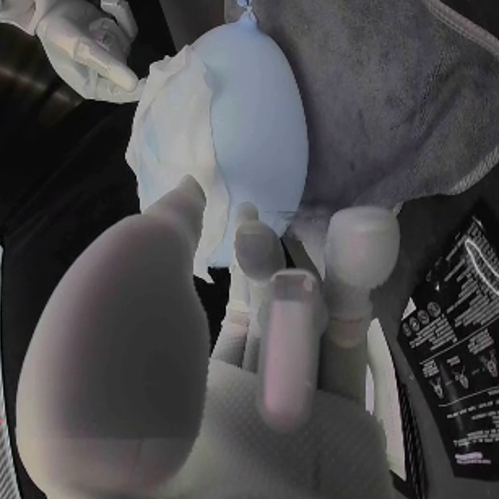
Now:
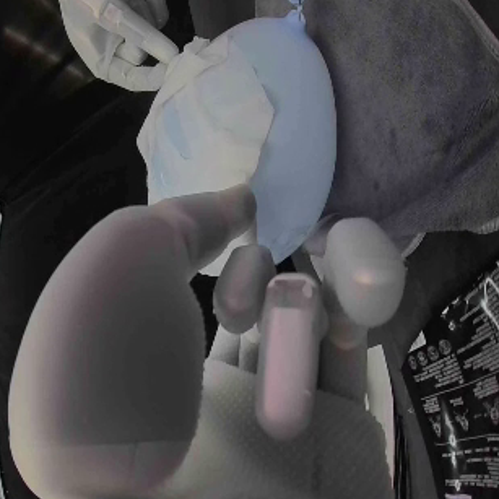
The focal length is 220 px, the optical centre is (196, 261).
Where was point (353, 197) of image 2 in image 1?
[333, 181]
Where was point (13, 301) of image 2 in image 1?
[20, 330]
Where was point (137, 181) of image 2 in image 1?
[129, 195]
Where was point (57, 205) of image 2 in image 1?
[56, 230]
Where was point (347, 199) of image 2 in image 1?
[328, 183]
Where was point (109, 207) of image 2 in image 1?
[107, 225]
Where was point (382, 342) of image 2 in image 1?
[378, 315]
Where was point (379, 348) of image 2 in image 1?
[376, 322]
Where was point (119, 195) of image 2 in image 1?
[114, 213]
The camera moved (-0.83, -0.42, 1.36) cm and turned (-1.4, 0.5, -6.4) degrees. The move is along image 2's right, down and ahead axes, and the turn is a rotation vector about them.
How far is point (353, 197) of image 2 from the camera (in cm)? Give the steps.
Same point in image 1: (333, 181)
Lens distortion: too large to triangulate
Depth by eye ~ 17.4 cm
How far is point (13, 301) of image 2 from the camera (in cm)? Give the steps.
Same point in image 1: (20, 330)
Lens distortion: too large to triangulate
Depth by eye ~ 90.5 cm
